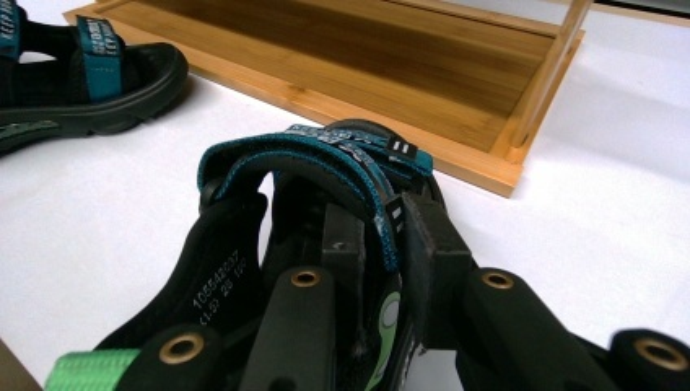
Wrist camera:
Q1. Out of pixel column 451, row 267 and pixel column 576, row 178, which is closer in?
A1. Pixel column 451, row 267

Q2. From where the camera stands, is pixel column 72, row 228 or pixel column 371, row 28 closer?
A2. Pixel column 72, row 228

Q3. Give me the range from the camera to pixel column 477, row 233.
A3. 0.186 m

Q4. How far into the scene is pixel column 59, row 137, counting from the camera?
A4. 0.251 m

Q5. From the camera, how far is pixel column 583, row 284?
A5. 0.165 m

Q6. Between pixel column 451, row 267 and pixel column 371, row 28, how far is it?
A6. 0.321 m

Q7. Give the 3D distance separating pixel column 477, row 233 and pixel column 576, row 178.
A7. 0.078 m

